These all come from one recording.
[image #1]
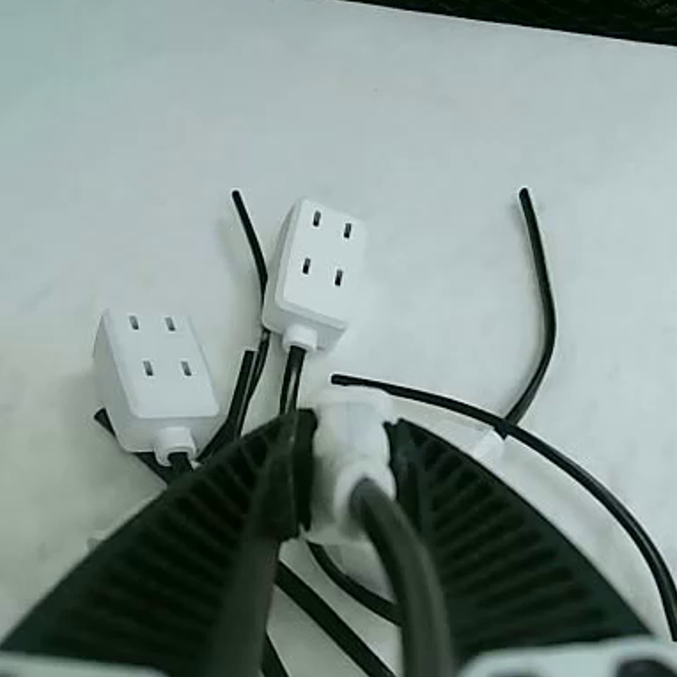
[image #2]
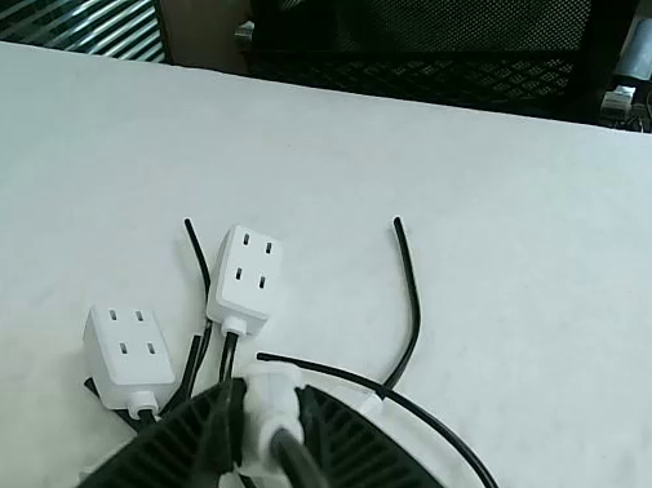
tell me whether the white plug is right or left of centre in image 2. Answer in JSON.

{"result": "left"}

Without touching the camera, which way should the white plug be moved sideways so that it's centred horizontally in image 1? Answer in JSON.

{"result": "right"}

